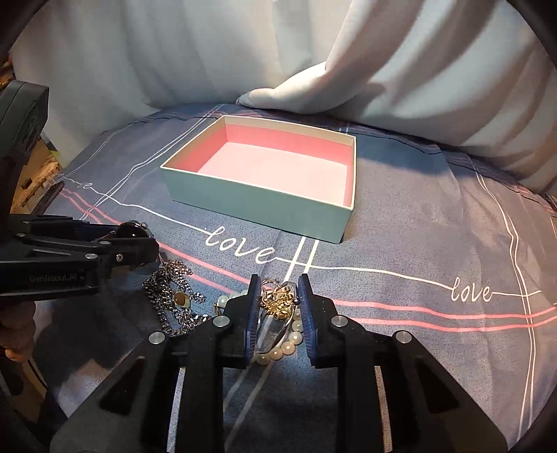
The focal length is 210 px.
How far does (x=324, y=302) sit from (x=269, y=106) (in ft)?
1.329

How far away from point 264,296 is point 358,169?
0.713 feet

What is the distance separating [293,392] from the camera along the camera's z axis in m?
0.109

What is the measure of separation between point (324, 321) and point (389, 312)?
9.9 cm

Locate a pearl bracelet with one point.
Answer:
[278,352]

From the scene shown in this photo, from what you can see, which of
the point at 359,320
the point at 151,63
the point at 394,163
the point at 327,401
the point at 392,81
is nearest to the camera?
the point at 327,401

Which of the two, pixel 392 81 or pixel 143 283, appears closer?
pixel 143 283

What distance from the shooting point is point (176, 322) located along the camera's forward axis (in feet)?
0.459

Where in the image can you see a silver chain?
(171,296)

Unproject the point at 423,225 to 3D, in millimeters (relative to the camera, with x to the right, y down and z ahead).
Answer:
(166, 0, 205)

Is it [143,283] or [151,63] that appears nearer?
[143,283]

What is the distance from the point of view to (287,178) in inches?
10.49

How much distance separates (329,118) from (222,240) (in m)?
0.342

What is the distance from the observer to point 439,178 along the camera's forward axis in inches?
10.20

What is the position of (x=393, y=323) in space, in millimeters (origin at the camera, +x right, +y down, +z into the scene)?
(91, 77, 138)

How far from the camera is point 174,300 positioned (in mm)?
150

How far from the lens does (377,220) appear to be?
21.6cm

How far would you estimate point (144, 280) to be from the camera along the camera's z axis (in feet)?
0.531

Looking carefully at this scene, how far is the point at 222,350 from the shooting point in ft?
0.210
